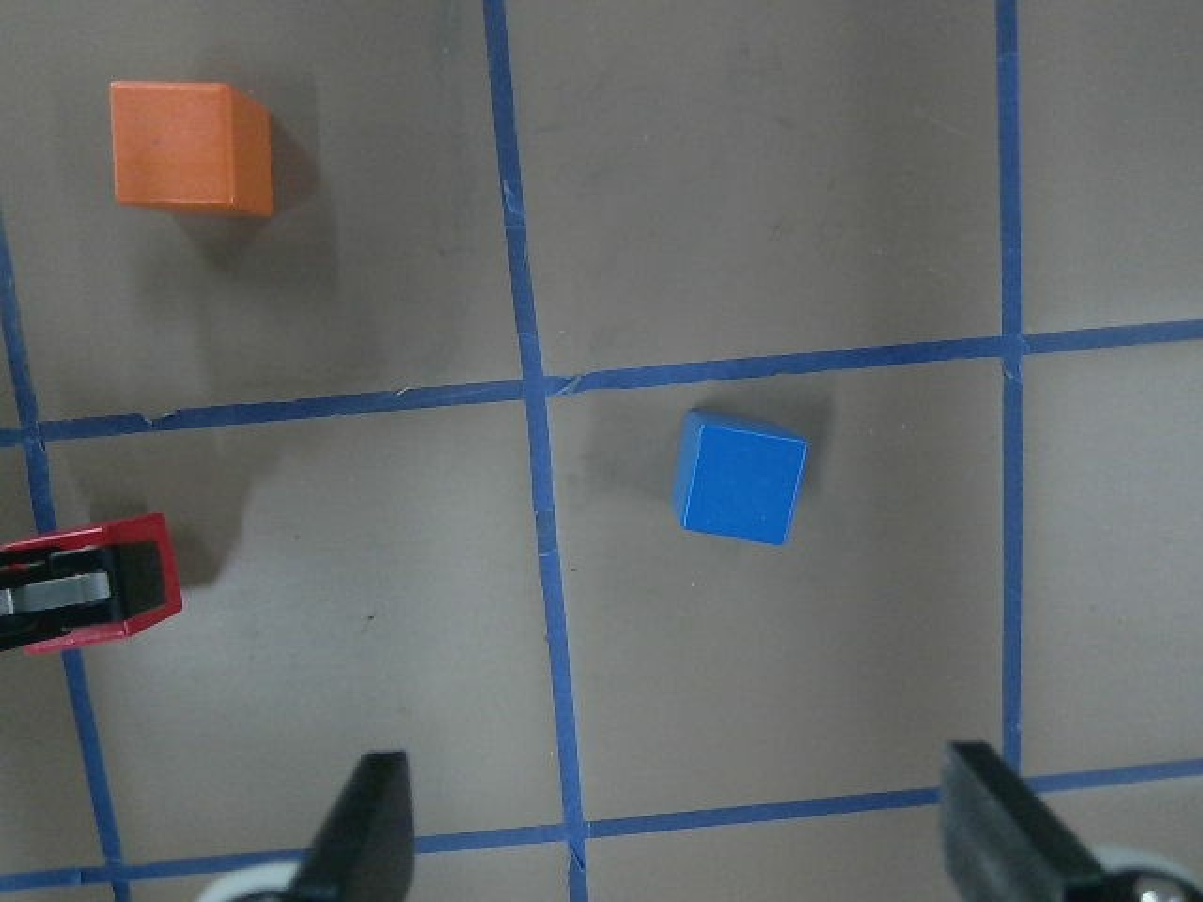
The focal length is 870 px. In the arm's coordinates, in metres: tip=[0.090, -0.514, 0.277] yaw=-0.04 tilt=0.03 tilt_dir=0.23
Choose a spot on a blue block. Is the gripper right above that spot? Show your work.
Blue block: at (741, 468)
Going straight down, the gripper lands at: (613, 509)
Gap right in the picture ~ 0.055 m
Gap up in the picture ~ 0.026 m
Picture right, in the arm's axes = (cos(yaw), sin(yaw)) = (cos(-0.04), sin(-0.04)) = (0.999, -0.040)
Picture up, in the arm's axes = (-sin(yaw), cos(yaw)) = (0.040, 0.999)
Move = gap right * picture right + gap up * picture up = 0.055 * (0.999, -0.040) + 0.026 * (0.040, 0.999) = (0.056, 0.024) m
Goal = tip + move = (0.090, -0.514) + (0.056, 0.024) = (0.146, -0.490) m
Distance to move = sqrt(0.056**2 + 0.024**2) = 0.061 m
Lined up (within 0.02 m)? 0.061 >= 0.02, so no
